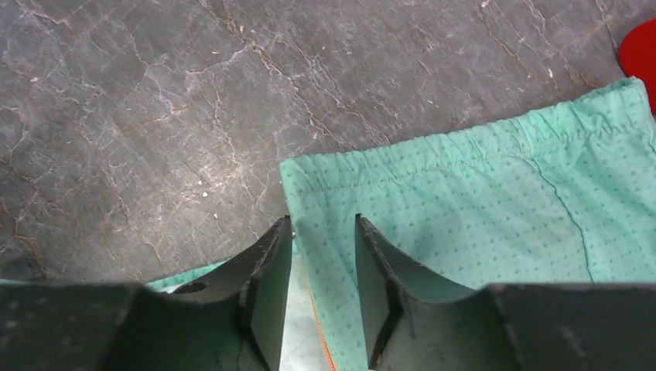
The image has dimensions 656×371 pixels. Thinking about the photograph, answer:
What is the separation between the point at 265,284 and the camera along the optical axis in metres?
0.086

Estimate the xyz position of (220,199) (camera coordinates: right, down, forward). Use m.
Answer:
(-0.061, 0.007, 0.193)

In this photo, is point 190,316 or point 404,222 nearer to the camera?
point 190,316

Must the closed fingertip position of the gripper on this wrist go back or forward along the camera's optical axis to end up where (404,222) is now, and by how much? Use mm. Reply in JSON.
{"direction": "forward", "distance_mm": 33}

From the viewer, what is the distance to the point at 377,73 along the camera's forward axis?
202 millimetres

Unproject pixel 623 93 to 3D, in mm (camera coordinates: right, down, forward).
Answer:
(163, -51, 182)

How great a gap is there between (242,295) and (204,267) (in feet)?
0.437

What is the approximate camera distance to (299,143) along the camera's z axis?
197 mm

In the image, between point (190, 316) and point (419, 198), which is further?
point (419, 198)

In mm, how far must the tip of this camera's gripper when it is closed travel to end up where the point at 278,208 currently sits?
52

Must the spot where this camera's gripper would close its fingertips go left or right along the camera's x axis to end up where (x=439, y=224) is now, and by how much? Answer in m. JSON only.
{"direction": "right", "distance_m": 0.063}

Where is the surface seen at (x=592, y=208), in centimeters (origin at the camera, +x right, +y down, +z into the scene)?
(14.8, 1.2, 18.4)

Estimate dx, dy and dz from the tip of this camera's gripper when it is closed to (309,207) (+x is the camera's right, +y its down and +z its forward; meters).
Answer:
(-0.008, -0.005, 0.031)

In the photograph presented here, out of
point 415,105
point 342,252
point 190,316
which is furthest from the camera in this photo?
point 415,105

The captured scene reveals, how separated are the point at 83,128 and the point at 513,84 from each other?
10.20 inches

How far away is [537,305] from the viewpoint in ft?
0.108

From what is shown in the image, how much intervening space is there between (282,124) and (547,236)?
0.159 meters

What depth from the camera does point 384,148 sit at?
194 mm

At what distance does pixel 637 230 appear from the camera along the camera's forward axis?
0.592 ft

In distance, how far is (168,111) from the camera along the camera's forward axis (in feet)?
0.643

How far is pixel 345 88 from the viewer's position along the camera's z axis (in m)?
0.201

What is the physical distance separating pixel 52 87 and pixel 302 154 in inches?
5.99

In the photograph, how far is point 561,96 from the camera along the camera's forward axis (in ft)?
0.673

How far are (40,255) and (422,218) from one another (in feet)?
0.705

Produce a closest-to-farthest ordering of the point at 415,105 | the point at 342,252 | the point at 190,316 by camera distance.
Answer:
1. the point at 190,316
2. the point at 342,252
3. the point at 415,105

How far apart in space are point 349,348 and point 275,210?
0.272 feet
